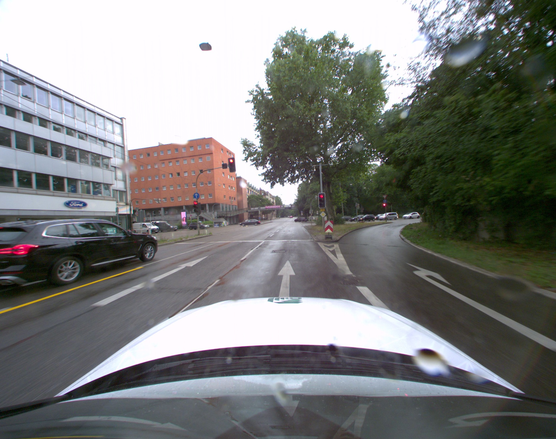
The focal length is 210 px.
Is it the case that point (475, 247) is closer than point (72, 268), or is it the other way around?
point (72, 268)

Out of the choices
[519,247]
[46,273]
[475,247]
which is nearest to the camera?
[46,273]

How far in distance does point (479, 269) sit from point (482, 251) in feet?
6.98

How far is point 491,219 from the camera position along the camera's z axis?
33.2ft

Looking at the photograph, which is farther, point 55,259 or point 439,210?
point 439,210

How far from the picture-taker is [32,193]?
64.5 ft

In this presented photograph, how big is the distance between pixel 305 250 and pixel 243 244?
4441 millimetres

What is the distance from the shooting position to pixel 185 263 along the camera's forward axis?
722 centimetres

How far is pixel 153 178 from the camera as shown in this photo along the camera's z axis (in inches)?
2764

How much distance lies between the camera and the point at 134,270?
645 cm

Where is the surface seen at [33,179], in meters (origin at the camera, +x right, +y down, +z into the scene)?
(-28.09, -4.35, 23.53)

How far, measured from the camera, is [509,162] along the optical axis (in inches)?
242

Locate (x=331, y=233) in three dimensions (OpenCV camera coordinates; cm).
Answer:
(393, 120, 1651)

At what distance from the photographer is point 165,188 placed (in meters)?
69.3

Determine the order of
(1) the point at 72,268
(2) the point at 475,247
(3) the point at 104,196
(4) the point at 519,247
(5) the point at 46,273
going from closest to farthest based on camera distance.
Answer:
(5) the point at 46,273
(1) the point at 72,268
(4) the point at 519,247
(2) the point at 475,247
(3) the point at 104,196

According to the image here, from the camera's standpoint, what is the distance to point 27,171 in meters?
19.5

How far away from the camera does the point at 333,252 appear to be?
30.1ft

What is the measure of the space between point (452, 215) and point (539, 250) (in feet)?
13.4

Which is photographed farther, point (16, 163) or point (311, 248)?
point (16, 163)

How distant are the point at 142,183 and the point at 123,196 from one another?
1768 inches

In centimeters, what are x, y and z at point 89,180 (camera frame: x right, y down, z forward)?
(-2276, -440, 2466)

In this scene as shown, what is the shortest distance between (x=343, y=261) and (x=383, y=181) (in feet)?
29.4

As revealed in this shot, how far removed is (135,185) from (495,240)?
3439 inches
